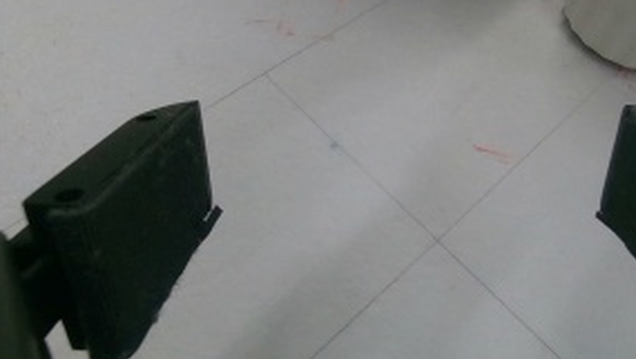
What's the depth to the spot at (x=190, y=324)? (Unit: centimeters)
14.5 cm
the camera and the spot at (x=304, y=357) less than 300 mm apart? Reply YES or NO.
YES
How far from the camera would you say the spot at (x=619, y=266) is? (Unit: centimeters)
15.0 cm
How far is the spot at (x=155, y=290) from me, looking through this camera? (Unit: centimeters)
8.4 cm
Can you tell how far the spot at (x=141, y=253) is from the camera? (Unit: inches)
3.1 in
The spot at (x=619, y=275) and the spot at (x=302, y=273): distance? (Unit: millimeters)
104 mm
